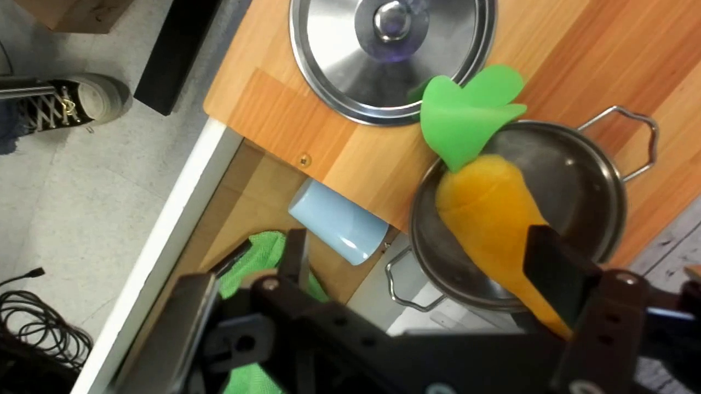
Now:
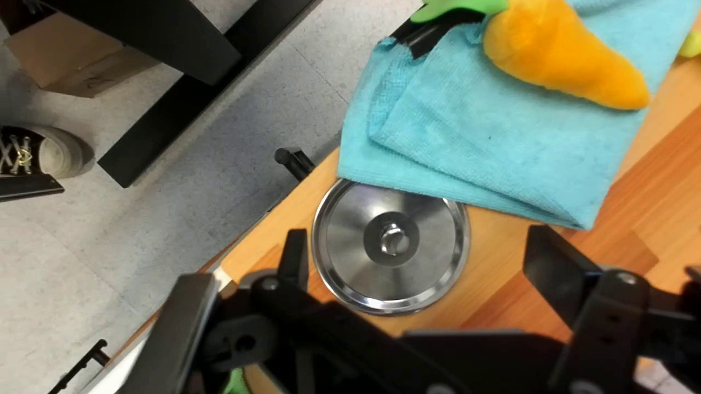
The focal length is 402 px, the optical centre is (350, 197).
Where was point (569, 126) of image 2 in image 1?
out of view
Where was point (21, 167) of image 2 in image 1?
[70, 117]
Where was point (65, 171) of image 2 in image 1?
[108, 111]
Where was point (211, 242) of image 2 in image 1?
hidden
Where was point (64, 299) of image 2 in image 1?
[152, 231]
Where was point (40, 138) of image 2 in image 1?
[75, 84]
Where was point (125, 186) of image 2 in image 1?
[166, 114]
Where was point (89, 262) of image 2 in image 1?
[160, 194]
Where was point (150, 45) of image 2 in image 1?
out of view
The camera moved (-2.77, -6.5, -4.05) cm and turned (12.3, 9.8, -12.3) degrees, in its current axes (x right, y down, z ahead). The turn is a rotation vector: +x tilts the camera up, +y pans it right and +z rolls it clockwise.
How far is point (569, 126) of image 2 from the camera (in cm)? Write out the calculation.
In image 1: out of view, so can't triangulate
Depth ≈ 22.7 cm
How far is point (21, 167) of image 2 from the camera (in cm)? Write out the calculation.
In image 1: (70, 117)
Lens distortion: small
Corrected for the turn = (70, 117) rotated by (-12.3, -9.8, 12.3) degrees = (-15, 127)
Parallax in y = 127 - 167 = -40 px
Pixels from centre = 127 - 197 = -70 px
Depth = (focal length × move down - pixels from centre × move ahead) / parallax = (402 × (-6.5) - (-70) × (-4.05)) / (-40) = (-2613 - 283.5) / (-40) = -2896.5 / (-40) = 72.4 cm
